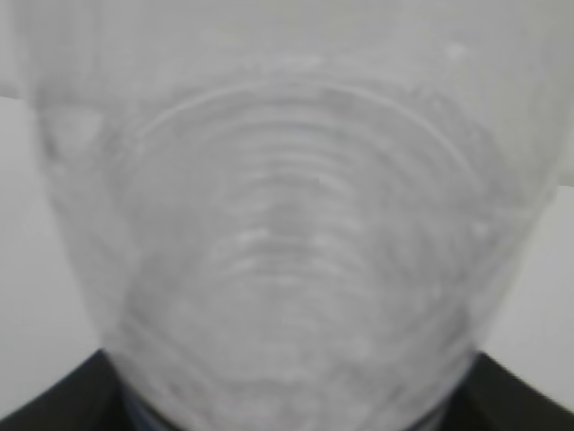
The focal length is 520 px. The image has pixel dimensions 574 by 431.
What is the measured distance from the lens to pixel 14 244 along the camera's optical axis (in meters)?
0.38

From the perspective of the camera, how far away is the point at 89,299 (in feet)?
1.08

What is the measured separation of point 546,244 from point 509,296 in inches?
2.55

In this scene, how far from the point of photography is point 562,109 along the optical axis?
1.300ft

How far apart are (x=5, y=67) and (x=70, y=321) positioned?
32.8cm

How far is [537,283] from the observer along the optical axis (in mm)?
347

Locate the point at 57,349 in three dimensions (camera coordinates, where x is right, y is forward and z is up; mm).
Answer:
(-136, 312, -80)

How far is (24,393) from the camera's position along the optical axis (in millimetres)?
290

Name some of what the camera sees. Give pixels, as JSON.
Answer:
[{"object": "bottle", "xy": [285, 240]}]

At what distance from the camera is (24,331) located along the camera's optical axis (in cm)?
32.4

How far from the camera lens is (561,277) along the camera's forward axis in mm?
350

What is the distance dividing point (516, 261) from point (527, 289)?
2.3cm

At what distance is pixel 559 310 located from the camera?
32.9 cm

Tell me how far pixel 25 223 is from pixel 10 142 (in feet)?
0.43

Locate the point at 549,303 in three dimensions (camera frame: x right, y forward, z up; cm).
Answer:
(16.6, 33.4, -5.6)
